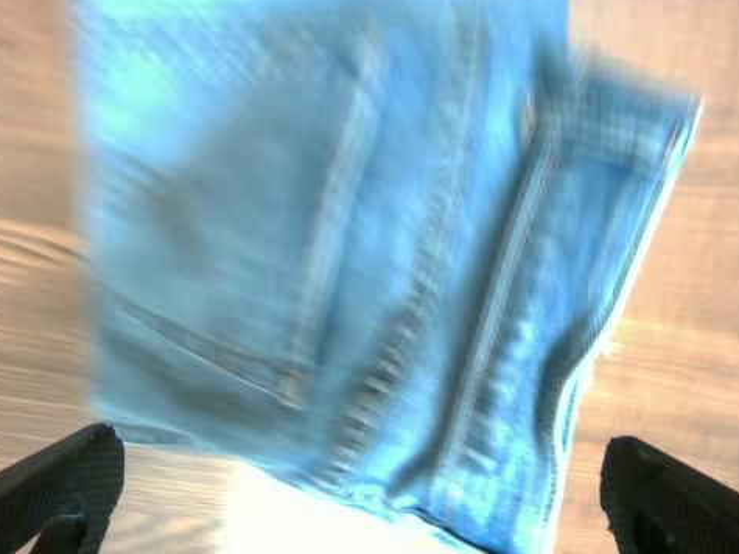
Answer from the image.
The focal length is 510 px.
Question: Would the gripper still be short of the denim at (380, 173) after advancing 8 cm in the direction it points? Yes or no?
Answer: yes

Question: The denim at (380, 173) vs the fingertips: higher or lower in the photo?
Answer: higher

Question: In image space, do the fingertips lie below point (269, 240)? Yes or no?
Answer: yes

